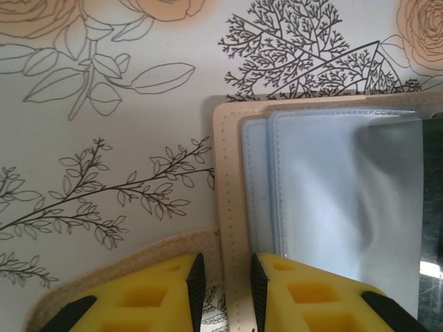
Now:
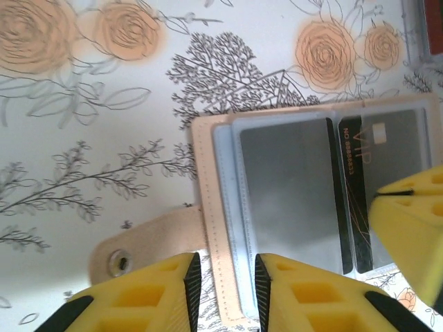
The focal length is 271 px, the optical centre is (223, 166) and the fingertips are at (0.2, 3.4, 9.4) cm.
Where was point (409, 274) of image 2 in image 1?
out of view
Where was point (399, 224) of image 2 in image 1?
out of view
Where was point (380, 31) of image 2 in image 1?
out of view
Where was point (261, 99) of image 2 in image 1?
[345, 83]
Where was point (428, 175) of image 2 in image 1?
out of view
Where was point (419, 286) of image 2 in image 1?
out of view
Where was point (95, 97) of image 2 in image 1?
[117, 75]
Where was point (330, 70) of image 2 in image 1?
[440, 43]
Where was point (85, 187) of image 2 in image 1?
[104, 202]
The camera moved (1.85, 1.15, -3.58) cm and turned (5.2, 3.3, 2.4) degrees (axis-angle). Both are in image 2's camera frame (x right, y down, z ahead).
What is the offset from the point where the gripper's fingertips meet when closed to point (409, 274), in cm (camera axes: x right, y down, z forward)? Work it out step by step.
Same point in image 1: out of view, so can't triangulate
Estimated depth ≈ 10.3 cm
Right of the camera ≈ 7.2 cm
Down from the camera ≈ 4.2 cm
From the fingertips = (right, down, depth) − fingertips = (7.2, 4.2, 10.3) − (0.2, 3.4, 9.4) = (7.0, 0.8, 0.9) cm
Between the fingers? no
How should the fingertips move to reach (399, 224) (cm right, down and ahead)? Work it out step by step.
Same point in image 1: out of view, so can't triangulate
Estimated depth ≈ 10.5 cm
Right of the camera = (x − centre x) × depth ÷ focal length = (399 − 223) × 10.5 ÷ 271 = 6.8 cm
Down from the camera = (y − centre y) × depth ÷ focal length = (224 − 166) × 10.5 ÷ 271 = 2.2 cm
From the fingertips = (right, down, depth) − fingertips = (6.8, 2.2, 10.5) − (0.2, 3.4, 9.4) = (6.6, -1.2, 1.1) cm
Between the fingers? no
